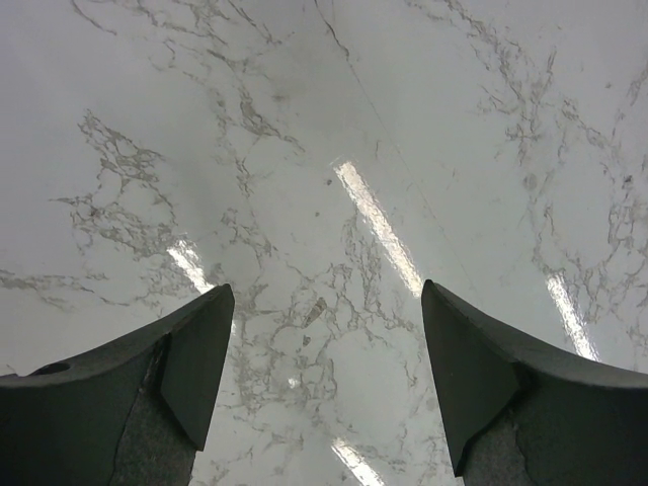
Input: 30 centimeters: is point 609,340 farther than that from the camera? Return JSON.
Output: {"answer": true}
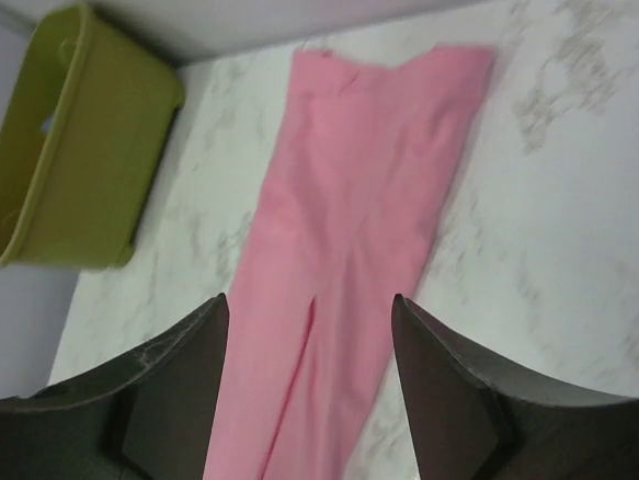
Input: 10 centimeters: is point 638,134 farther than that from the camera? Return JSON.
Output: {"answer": true}
